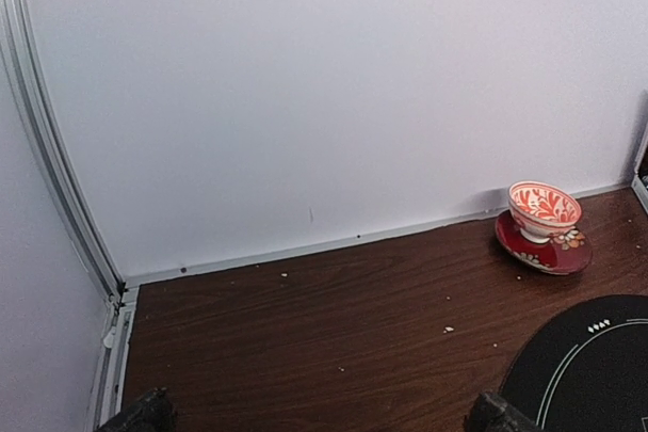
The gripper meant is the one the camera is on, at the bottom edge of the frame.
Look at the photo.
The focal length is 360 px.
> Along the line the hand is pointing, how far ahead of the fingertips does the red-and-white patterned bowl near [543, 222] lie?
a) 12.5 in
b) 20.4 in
a
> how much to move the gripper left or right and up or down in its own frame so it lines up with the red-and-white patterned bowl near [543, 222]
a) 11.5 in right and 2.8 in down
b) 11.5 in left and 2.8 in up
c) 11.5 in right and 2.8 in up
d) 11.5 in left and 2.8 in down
a
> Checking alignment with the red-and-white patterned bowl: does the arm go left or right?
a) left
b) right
b
